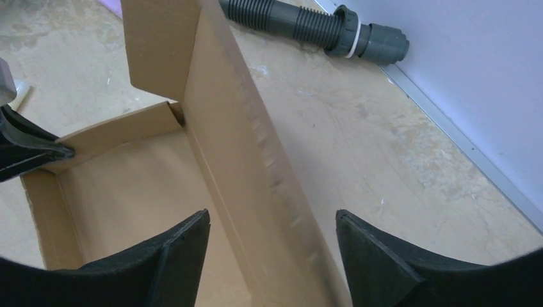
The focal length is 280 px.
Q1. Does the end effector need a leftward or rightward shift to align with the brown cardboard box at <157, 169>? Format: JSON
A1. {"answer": "left"}

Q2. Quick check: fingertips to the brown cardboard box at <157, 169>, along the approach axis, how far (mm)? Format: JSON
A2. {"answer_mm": 170}

